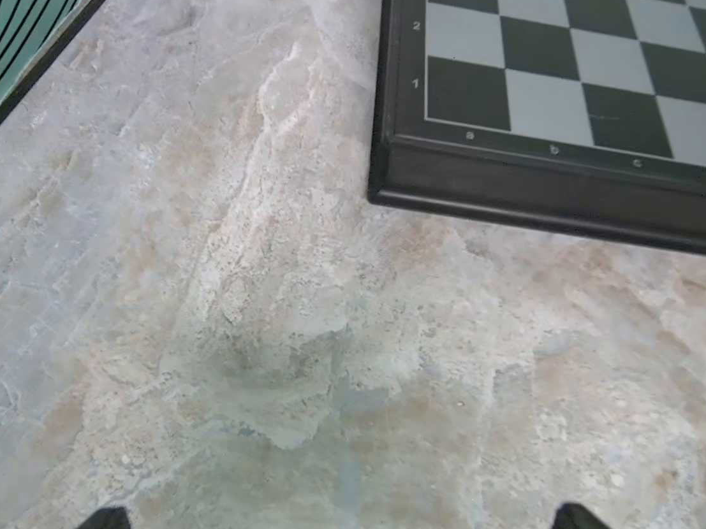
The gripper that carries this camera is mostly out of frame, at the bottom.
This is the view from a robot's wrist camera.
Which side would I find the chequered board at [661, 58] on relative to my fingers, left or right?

right

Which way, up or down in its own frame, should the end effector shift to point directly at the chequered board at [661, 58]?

up

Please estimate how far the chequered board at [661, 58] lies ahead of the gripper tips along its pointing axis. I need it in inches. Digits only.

7.8

